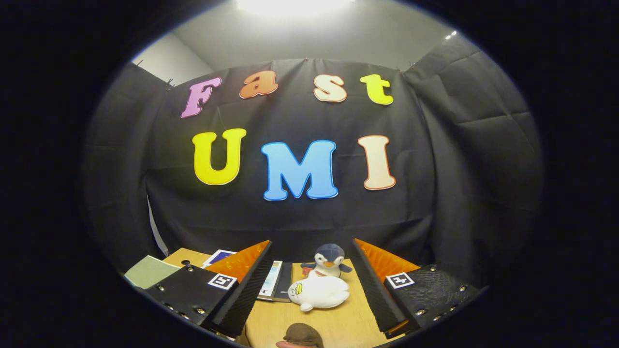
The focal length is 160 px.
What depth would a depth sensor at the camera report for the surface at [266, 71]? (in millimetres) 702
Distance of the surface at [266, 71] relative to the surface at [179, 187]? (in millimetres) 930
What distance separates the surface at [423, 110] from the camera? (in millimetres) 667
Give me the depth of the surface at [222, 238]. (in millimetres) 683
